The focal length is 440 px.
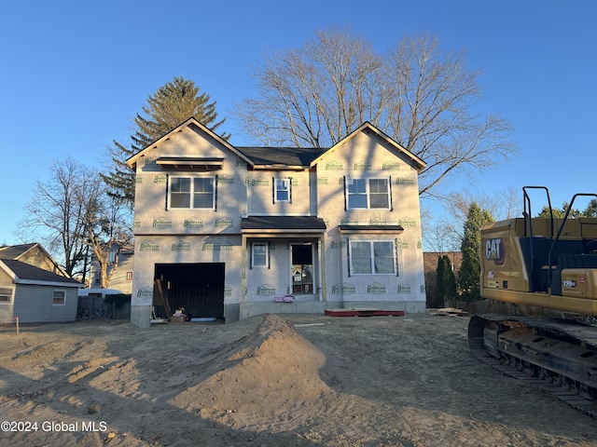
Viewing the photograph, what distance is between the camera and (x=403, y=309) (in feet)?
60.7

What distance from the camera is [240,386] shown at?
7.25 metres

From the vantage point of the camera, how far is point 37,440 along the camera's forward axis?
18.9ft

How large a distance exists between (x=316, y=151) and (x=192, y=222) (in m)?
7.63

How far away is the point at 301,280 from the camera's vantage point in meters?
19.2

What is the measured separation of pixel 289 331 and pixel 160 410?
10.6ft

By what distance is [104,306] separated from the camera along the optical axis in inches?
1188

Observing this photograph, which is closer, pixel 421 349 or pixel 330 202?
pixel 421 349

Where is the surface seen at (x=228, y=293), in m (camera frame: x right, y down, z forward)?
(-2.97, 2.97, 18.36)

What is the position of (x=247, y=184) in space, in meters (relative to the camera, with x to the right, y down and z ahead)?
(-2.25, -1.71, 19.27)

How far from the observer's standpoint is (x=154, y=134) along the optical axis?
147ft

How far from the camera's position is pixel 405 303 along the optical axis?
61.2 ft

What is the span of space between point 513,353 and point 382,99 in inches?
1114

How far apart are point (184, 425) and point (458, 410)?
13.1 ft

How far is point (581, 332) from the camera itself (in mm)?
6004

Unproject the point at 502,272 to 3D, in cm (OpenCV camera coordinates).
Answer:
(380, 91, 812)

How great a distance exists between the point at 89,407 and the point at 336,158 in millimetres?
14777

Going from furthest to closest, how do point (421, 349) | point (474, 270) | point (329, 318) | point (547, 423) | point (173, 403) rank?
point (474, 270)
point (329, 318)
point (421, 349)
point (173, 403)
point (547, 423)

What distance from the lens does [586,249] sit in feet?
23.7

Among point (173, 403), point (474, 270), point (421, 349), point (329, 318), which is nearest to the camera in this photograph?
point (173, 403)

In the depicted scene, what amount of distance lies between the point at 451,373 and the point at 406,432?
3.36 meters

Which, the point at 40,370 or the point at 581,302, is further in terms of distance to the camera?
the point at 40,370

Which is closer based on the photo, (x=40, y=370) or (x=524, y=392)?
(x=524, y=392)
